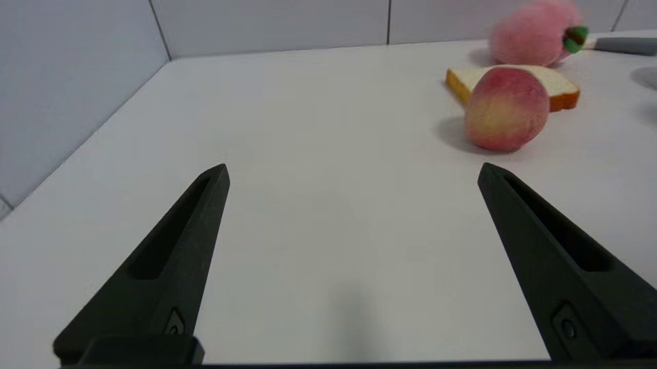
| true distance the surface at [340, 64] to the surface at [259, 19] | 16.4 cm |
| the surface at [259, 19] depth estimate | 55.9 cm |
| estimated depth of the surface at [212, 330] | 19.9 cm |
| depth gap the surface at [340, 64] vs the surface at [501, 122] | 23.5 cm |
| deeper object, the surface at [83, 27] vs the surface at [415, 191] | the surface at [83, 27] |
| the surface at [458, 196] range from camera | 27.9 cm |
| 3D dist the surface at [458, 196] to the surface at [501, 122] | 8.1 cm |
